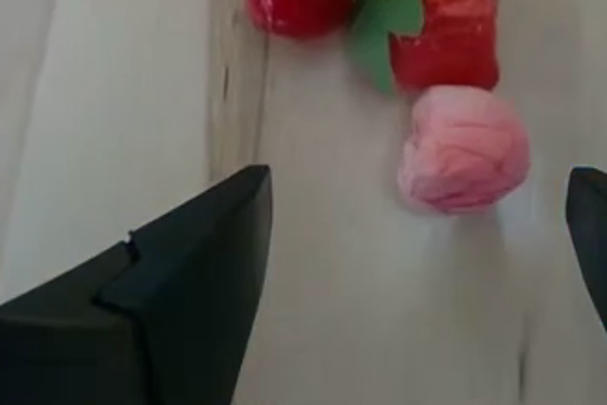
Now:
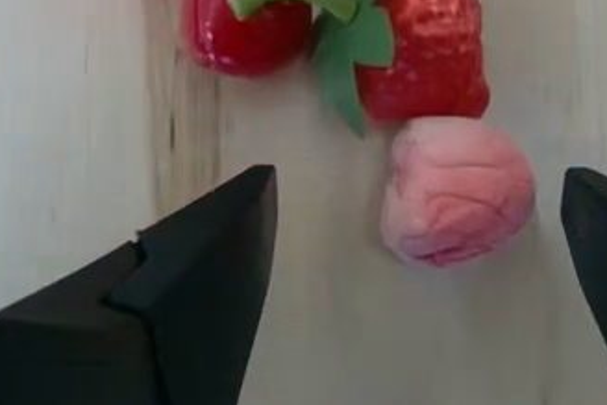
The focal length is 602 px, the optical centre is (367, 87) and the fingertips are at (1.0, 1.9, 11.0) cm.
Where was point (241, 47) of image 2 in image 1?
[295, 12]
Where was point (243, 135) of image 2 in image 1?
[285, 91]
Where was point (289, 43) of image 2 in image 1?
[333, 14]
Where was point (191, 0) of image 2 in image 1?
out of view
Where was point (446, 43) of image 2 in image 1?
[466, 23]
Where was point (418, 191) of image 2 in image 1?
[432, 144]
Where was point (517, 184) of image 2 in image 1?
[515, 144]
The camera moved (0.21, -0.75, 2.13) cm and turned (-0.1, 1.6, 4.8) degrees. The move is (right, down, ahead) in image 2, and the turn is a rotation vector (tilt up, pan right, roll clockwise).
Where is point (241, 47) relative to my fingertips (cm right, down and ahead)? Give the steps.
Same point in image 1: (295, 12)
Lens distortion: small
With the camera's turn undone = (295, 12) rotated by (0.1, -1.6, -4.8) degrees = (272, 18)
Disparity in x = 272 − 241 = 31 px
Pixels from centre = 272 − 367 = -95 px
Depth = (focal length × move right − pixels from centre × move ahead) / disparity = (602 × 0.21 − (-95) × 2.13) / 31 = (126.42 − (-202.35)) / 31 = 328.77 / 31 = 10.6 cm
Right of the camera = (x − centre x) × depth / focal length = (241 − 367) × 10.6 / 602 = -2.2 cm
Down from the camera = (y − centre y) × depth / focal length = (47 − 87) × 10.6 / 602 = -0.7 cm
Offset = (right, down, depth) − fingertips = (-2.2, -0.7, 10.6) − (1.0, 1.9, 11.0) = (-3.2, -2.6, -0.4) cm
Between the fingers? no
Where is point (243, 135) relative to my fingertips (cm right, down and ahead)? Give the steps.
Same point in image 1: (285, 91)
Lens distortion: small
With the camera's turn undone = (285, 91) rotated by (0.1, -1.6, -4.8) degrees = (268, 98)
Disparity in y = 98 − 135 = -37 px
Pixels from centre = 98 − 87 = 11 px
Depth = (focal length × move down − pixels from centre × move ahead) / disparity = (602 × (-0.75) − 11 × 2.13) / (-37) = (-451.5 − 23.43) / (-37) = -474.93 / (-37) = 12.8 cm
Right of the camera = (x − centre x) × depth / focal length = (243 − 367) × 12.8 / 602 = -2.6 cm
Down from the camera = (y − centre y) × depth / focal length = (135 − 87) × 12.8 / 602 = 1.0 cm
Offset = (right, down, depth) − fingertips = (-2.6, 1.0, 12.8) − (1.0, 1.9, 11.0) = (-3.6, -0.9, 1.8) cm
Between the fingers? no
